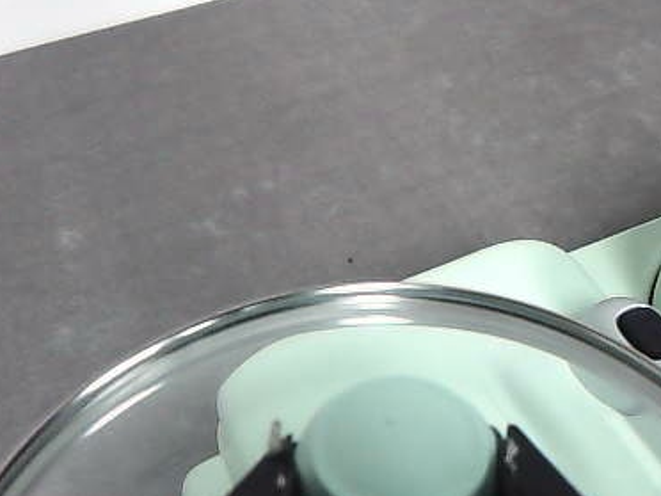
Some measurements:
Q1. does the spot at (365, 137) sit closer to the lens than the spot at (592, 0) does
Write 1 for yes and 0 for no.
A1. 1

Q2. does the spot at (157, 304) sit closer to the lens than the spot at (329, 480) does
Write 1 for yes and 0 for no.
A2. 0

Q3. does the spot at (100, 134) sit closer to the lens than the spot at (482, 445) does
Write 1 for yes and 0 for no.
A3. 0

